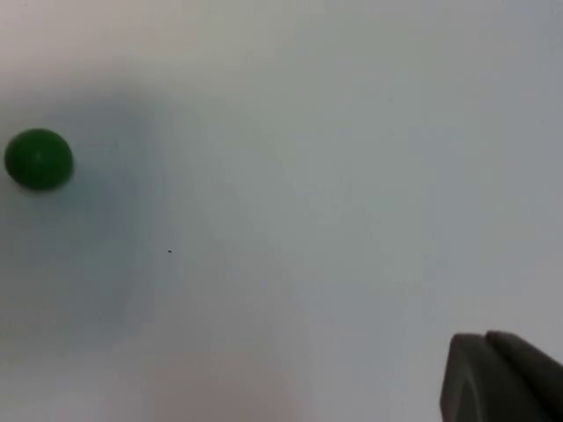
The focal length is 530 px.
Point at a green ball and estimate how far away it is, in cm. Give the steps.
Pixel: (38, 156)
Edge pixels: (39, 128), (39, 190)
Span in pixels = 190 - 128 = 62 px
Physical span ≈ 4.3 cm
Depth = focal length * physical span / span in pixels = 530 * 4.3 / 62 = 36.8 cm
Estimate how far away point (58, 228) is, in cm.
38.6
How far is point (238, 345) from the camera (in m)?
0.35
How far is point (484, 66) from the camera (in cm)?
44.8
